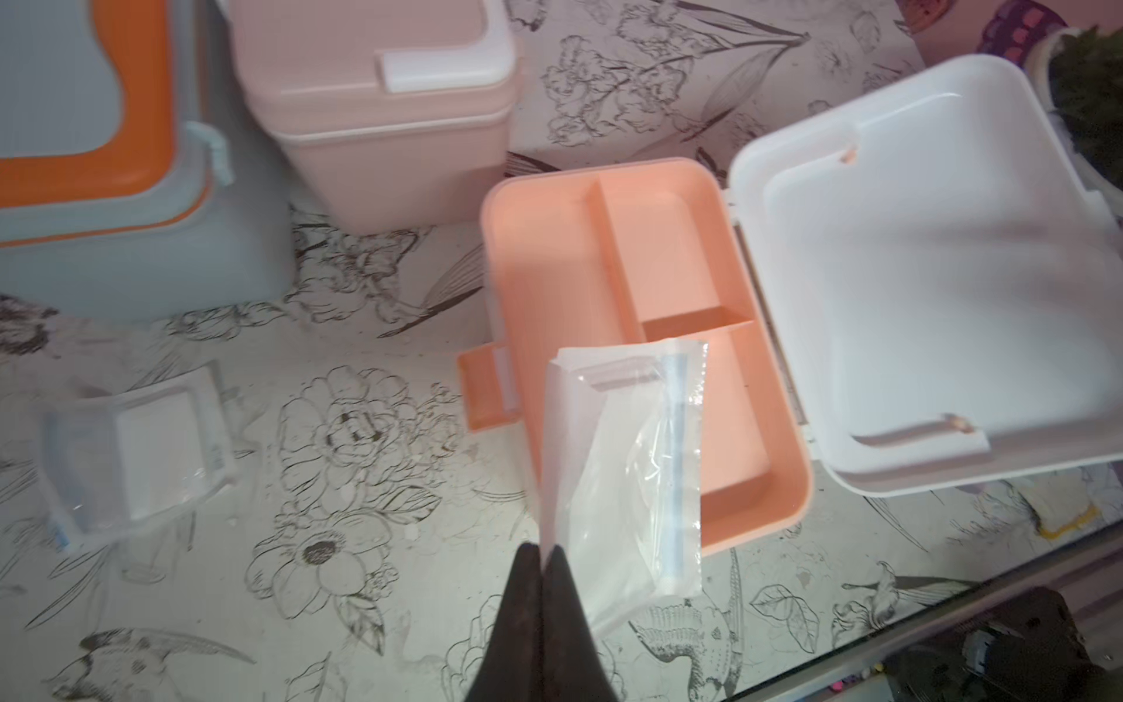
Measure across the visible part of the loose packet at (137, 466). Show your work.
Actual size ≈ 9.4 cm
Opposite edges: (118, 394), (153, 525)
Size in the image = √((153 - 118)² + (525 - 394)²) = 136 px
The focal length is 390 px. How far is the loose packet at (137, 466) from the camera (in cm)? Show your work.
Depth = focal length · actual size / size in the image = 390 · 9.4 / 136 = 27.0 cm
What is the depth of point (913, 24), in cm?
55.3
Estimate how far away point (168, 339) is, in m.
0.303
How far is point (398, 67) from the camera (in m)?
0.210
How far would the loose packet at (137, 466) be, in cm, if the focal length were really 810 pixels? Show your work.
Depth = focal length · actual size / size in the image = 810 · 9.4 / 136 = 56.0 cm
